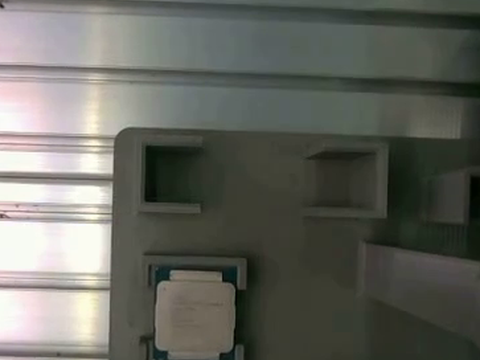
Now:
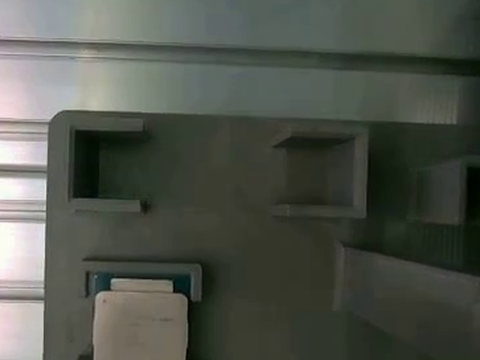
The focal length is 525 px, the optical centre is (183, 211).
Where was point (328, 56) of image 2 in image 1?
[351, 80]
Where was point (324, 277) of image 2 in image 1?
[349, 269]
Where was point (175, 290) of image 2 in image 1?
[224, 280]
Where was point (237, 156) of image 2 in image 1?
[274, 166]
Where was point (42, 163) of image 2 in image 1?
[107, 172]
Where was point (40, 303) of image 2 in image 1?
[105, 293]
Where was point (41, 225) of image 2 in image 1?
[106, 225]
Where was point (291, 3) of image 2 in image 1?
[319, 35]
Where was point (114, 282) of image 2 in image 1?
[172, 273]
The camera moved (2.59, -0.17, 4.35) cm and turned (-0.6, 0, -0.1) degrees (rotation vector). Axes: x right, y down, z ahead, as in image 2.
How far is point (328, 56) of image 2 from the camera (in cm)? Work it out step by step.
Same point in image 1: (351, 80)
Lens distortion: small
Without the rotation = (351, 80) rotated by (0.6, 0, 0.1) degrees = (352, 74)
Shift in x = 352 − 328 = 24 px
Pixels from centre = 352 − 183 = 169 px
Depth = (focal length × move right − pixels from centre × move ahead) / shift = (525 × 2.59 − 169 × 4.35) / 24 = (1359.75 − 735.15) / 24 = 624.6 / 24 = 26.0 cm
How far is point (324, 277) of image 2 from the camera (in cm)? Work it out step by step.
Same point in image 1: (349, 269)
Lens distortion: small
Without the rotation = (349, 269) rotated by (0.6, 0, 0.1) degrees = (349, 264)
Shift in x = 349 − 324 = 25 px
Pixels from centre = 349 − 183 = 166 px
Depth = (focal length × move right − pixels from centre × move ahead) / shift = (525 × 2.59 − 166 × 4.35) / 25 = (1359.75 − 722.1) / 25 = 637.65 / 25 = 25.5 cm
